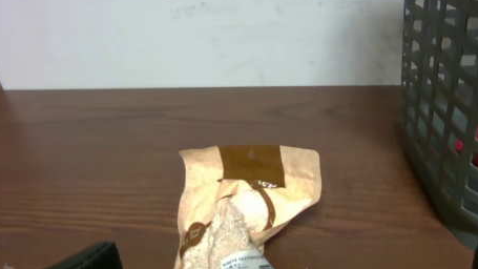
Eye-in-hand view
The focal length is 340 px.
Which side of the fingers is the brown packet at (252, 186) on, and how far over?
Left: 0.028 m.
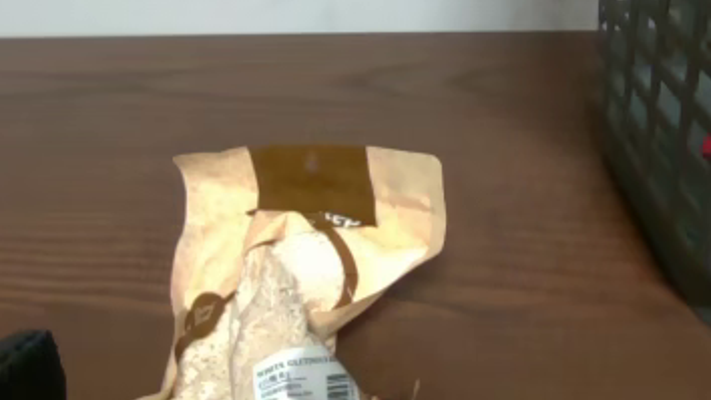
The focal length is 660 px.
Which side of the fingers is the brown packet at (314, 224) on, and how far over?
Left: 0.028 m.
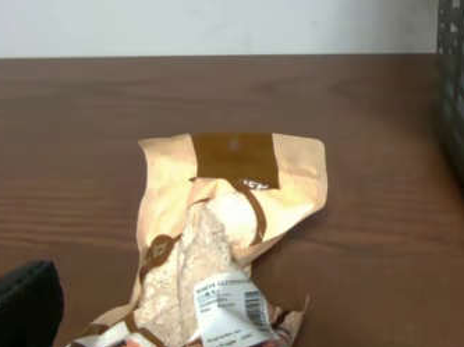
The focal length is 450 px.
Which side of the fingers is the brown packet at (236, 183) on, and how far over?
Left: 0.028 m.
